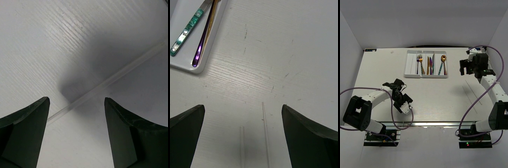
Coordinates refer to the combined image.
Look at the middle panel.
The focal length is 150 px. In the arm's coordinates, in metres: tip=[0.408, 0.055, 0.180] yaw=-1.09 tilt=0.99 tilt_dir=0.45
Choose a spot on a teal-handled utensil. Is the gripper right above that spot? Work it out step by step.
Teal-handled utensil: pixel (186, 32)
Going straight down, the gripper lands at: (241, 108)
Offset right in the picture ~ -0.118 m
Offset up in the picture ~ 0.154 m
Picture right, in the arm's axes = (cos(yaw), sin(yaw)) = (cos(-1.09), sin(-1.09)) = (0.462, -0.887)
Picture up, in the arm's axes = (-sin(yaw), cos(yaw)) = (0.887, 0.462)
Move = offset right * picture right + offset up * picture up = -0.118 * (0.462, -0.887) + 0.154 * (0.887, 0.462) = (0.082, 0.176) m
New position = tip + move = (0.408, 0.055) + (0.082, 0.176) = (0.490, 0.231) m
Length of the move = sqrt(0.082**2 + 0.176**2) = 0.194 m
Lined up (within 0.02 m)? 0.194 >= 0.02, so no
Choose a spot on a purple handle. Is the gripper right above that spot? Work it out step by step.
Purple handle: pixel (200, 47)
Going straight down, the gripper lands at: (241, 108)
Offset right in the picture ~ -0.090 m
Offset up in the picture ~ 0.127 m
Picture right, in the arm's axes = (cos(yaw), sin(yaw)) = (cos(-1.09), sin(-1.09)) = (0.462, -0.887)
Picture up, in the arm's axes = (-sin(yaw), cos(yaw)) = (0.887, 0.462)
Move = offset right * picture right + offset up * picture up = -0.090 * (0.462, -0.887) + 0.127 * (0.887, 0.462) = (0.071, 0.139) m
New position = tip + move = (0.408, 0.055) + (0.071, 0.139) = (0.479, 0.194) m
Length of the move = sqrt(0.071**2 + 0.139**2) = 0.156 m
Lined up (within 0.02 m)? 0.156 >= 0.02, so no
